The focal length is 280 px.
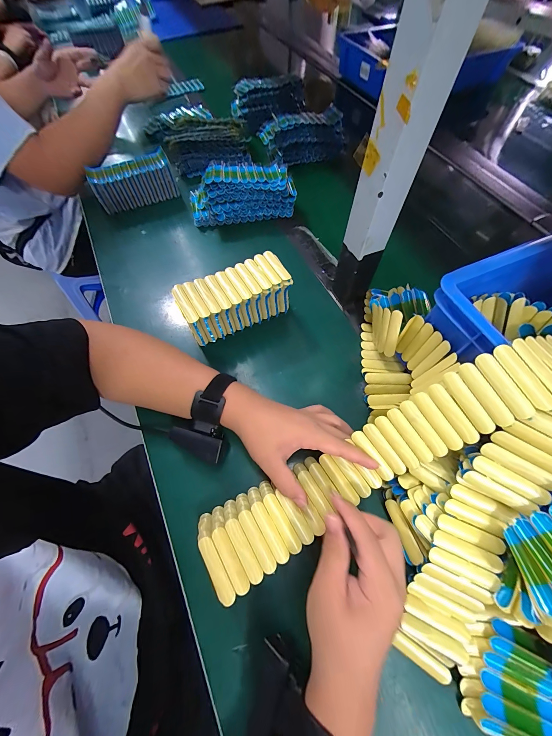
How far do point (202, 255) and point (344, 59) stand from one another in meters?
0.785

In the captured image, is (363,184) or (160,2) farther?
(160,2)

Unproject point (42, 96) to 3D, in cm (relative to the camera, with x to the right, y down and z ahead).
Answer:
(-59.6, -69.2, 70.5)

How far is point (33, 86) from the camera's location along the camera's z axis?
2.244ft

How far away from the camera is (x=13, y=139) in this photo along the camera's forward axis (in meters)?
0.478

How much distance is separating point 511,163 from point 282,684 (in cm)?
196.8

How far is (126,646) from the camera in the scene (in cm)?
32.0

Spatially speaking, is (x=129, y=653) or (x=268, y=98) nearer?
(x=129, y=653)

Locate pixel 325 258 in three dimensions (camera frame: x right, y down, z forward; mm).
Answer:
(91, -202, 509)

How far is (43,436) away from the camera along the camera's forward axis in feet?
3.403

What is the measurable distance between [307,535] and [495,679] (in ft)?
0.657

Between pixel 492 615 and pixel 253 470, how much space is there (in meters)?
0.271

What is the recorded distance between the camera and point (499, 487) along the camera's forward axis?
0.256m

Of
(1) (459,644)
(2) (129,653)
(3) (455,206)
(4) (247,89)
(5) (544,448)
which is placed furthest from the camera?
(3) (455,206)

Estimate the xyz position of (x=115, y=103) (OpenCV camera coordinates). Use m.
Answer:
(-0.399, -0.657, 0.688)

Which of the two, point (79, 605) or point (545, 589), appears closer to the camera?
point (545, 589)

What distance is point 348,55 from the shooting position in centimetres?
77.3

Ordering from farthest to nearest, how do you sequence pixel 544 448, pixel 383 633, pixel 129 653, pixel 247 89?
1. pixel 247 89
2. pixel 129 653
3. pixel 544 448
4. pixel 383 633

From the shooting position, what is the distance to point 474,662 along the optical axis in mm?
259

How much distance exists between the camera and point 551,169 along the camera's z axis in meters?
1.216

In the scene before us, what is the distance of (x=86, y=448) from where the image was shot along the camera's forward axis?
1100 millimetres

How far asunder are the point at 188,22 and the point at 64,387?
167.3 centimetres

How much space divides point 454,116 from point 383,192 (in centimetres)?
90.3
